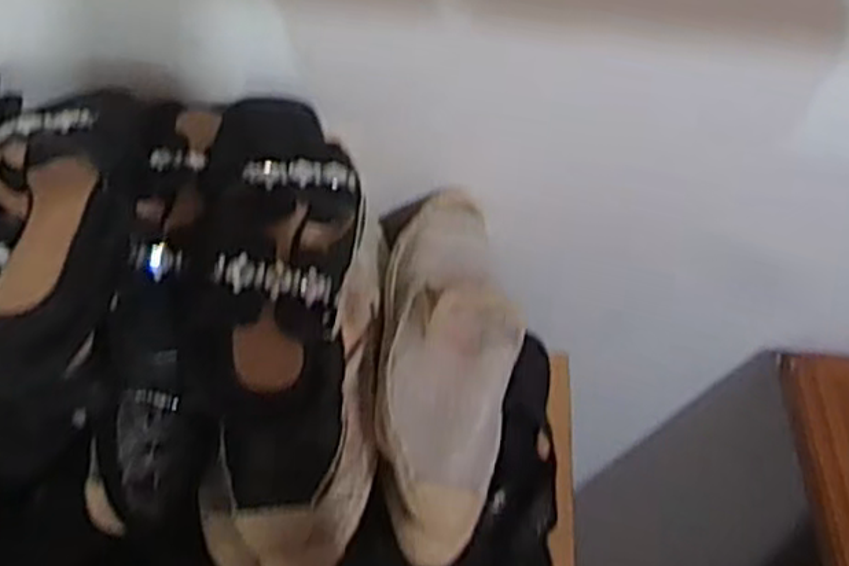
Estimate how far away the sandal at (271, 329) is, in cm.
64.4
